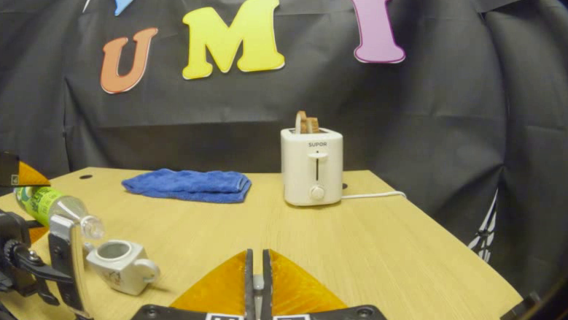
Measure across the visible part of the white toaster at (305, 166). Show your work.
Actual size ≈ 12.7 cm
Edge pixels: (281, 166), (342, 166)
Apparent size = 342 − 281 = 61 px
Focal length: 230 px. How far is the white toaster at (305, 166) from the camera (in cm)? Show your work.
Distance = focal length × actual size ÷ apparent size = 230 × 12.7 ÷ 61 = 47.9 cm
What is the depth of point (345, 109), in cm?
64.4
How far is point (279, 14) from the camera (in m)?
0.640
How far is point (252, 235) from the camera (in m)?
0.368
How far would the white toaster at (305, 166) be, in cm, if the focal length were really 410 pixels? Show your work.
Distance = focal length × actual size ÷ apparent size = 410 × 12.7 ÷ 61 = 85.4 cm
